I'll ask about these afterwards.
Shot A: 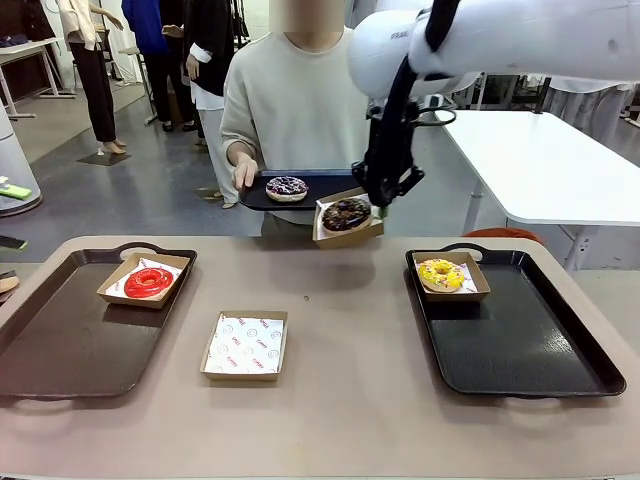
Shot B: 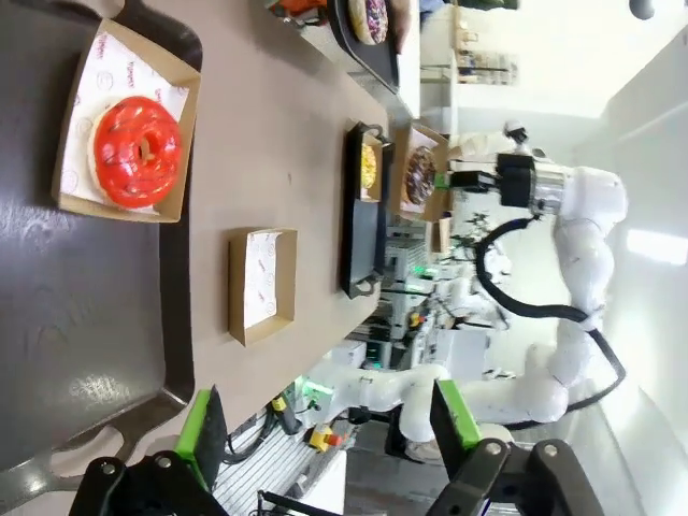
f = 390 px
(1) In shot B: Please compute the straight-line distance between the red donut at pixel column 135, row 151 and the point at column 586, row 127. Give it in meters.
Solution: roughly 5.04 m
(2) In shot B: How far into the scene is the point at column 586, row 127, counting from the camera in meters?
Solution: Roughly 3.85 m.
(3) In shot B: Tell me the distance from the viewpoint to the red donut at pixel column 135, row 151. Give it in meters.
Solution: 0.27 m or so.
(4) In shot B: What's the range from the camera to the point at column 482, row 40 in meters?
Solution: Estimated at 3.98 m.
